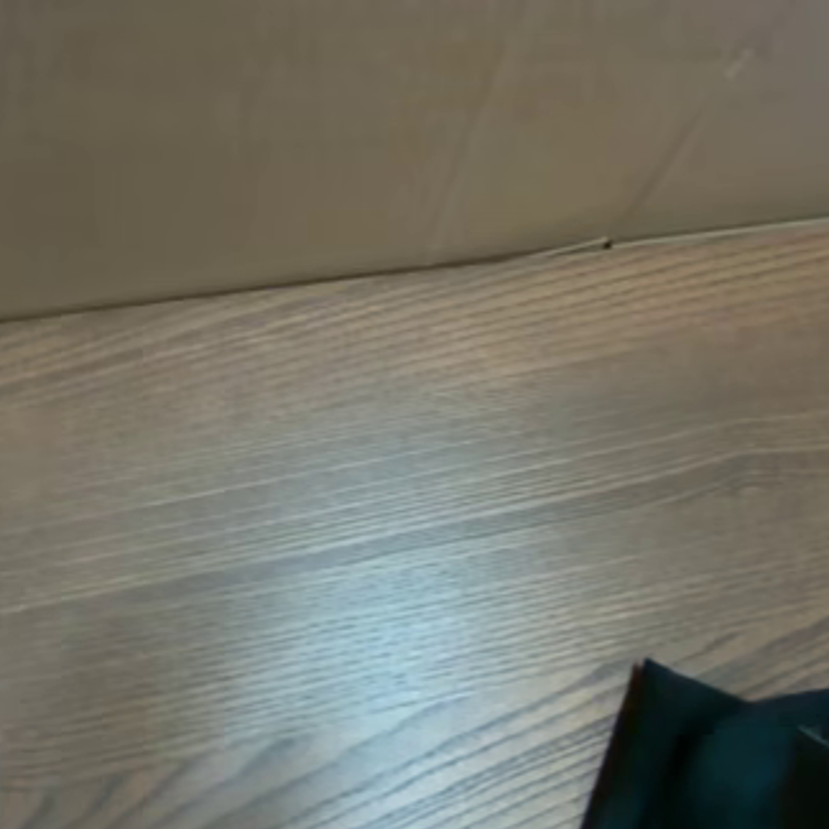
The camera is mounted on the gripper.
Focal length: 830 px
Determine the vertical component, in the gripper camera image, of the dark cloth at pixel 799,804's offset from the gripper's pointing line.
down by 0.3 cm
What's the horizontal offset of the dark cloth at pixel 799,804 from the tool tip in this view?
right by 4.7 cm
